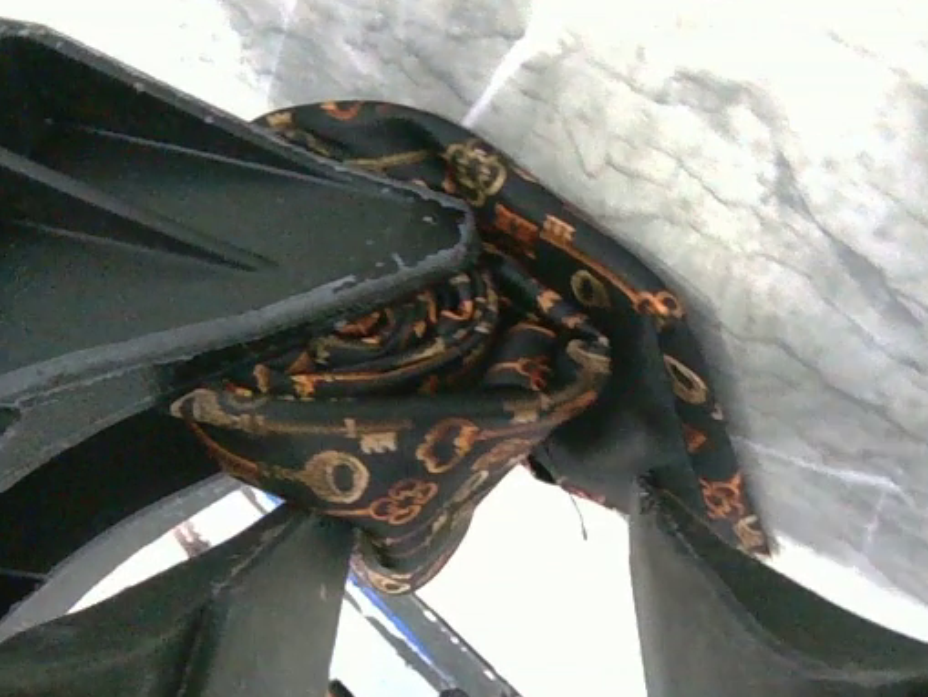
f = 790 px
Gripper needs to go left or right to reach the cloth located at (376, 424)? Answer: Left, no doubt.
